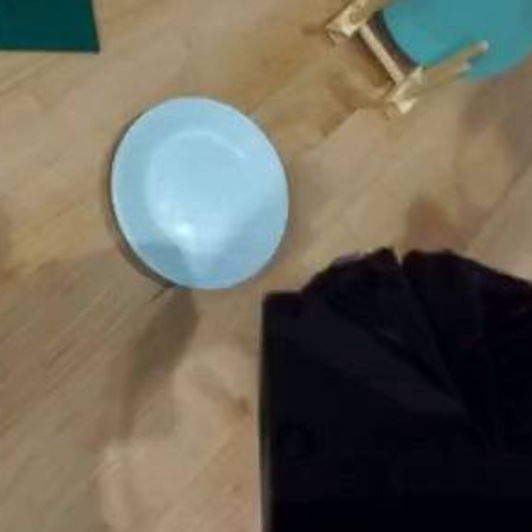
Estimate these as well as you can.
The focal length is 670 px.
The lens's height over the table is 35 cm.
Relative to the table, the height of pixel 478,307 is 26 cm.
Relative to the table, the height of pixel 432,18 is 4 cm.
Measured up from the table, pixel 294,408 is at 26 cm.
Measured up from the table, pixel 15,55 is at 0 cm.
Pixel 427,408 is 27 cm above the table.
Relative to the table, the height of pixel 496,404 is 27 cm.
